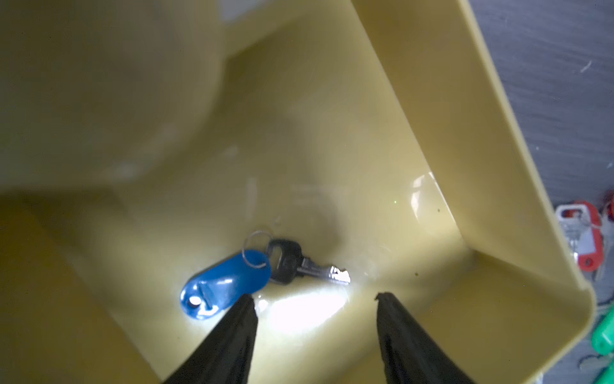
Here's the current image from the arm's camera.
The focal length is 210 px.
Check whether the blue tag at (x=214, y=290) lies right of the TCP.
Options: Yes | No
No
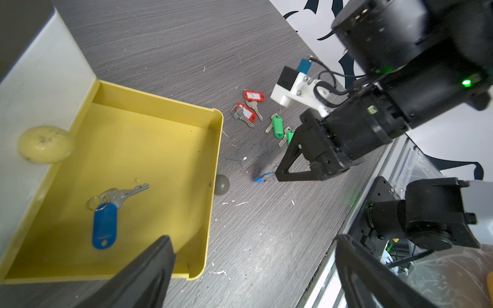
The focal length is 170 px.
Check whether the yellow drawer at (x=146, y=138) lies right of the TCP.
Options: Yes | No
No
